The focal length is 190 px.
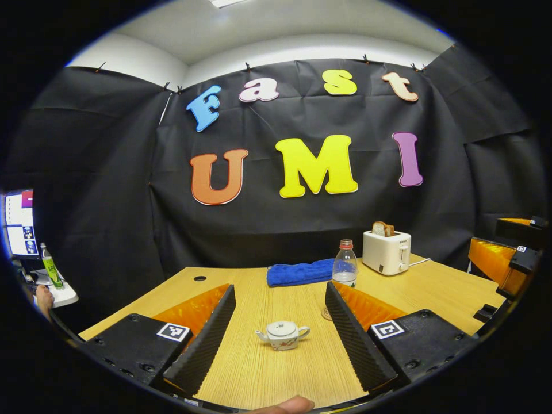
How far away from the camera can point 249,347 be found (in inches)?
10.13

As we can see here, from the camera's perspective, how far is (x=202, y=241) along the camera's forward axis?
78.7 centimetres

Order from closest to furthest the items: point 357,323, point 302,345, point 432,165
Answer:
point 357,323 → point 302,345 → point 432,165

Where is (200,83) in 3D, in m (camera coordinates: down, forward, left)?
(-0.957, 0.897, 0.520)

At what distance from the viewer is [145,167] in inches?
31.08

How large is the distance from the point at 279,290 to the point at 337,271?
26.7 centimetres

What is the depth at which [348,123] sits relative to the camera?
0.72 m

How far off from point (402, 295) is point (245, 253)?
626 mm

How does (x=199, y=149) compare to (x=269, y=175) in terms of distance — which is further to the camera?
(x=199, y=149)

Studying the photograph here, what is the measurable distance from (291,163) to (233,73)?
0.87 metres

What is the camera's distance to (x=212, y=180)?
2.658 feet

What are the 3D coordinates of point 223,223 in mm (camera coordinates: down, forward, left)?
(83, 770, 225)

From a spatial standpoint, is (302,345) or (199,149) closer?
(302,345)

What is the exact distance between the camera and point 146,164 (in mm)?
797

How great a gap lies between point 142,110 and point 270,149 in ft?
2.86

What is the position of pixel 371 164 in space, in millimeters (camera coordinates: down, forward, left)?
(-210, 691, -407)

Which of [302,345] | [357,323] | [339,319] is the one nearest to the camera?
[357,323]

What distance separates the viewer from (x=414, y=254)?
661 millimetres

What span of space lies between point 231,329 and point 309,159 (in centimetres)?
72.6

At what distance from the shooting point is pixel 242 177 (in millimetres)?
791

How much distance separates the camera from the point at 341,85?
734mm

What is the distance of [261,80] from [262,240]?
0.99m

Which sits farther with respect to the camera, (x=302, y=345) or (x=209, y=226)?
(x=209, y=226)
